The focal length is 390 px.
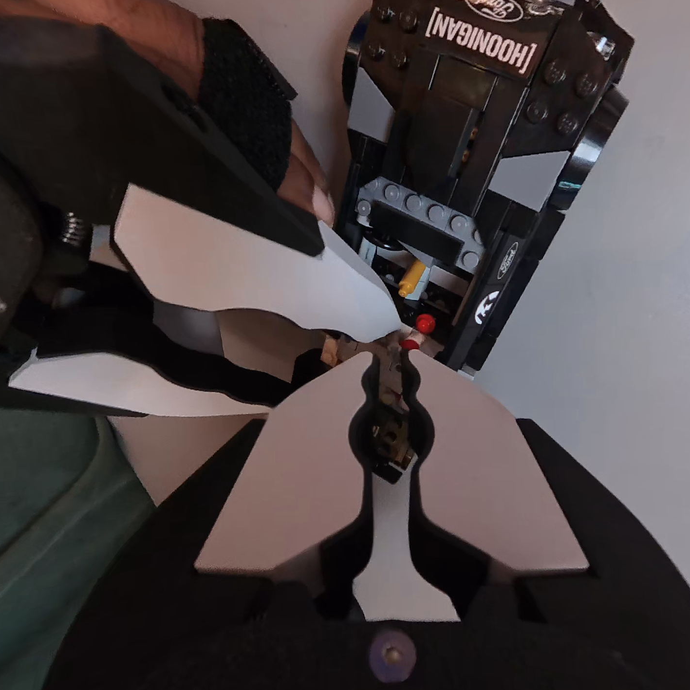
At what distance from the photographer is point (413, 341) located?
148 mm

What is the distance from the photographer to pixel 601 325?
0.129 m

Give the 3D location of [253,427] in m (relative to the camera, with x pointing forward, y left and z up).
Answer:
(0.096, 0.021, -0.021)

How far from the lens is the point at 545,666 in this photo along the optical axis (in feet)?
0.137

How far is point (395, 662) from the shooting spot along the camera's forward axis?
4.8 centimetres

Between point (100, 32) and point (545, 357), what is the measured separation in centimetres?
14.6

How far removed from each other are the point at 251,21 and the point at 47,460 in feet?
1.027

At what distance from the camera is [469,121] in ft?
0.346

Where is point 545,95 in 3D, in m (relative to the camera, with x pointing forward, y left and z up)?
(0.096, -0.050, 0.060)

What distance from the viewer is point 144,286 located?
0.097 m

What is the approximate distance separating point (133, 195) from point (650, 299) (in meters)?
0.144

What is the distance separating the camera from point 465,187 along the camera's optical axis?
11.3cm

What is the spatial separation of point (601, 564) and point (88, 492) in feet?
1.226

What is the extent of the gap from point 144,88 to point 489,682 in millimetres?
97

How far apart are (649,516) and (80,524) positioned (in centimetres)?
38.7

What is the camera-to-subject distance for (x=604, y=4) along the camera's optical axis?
0.105 meters

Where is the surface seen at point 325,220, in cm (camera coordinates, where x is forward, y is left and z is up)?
(12.4, 0.4, 3.6)

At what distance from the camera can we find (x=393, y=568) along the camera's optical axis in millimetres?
236
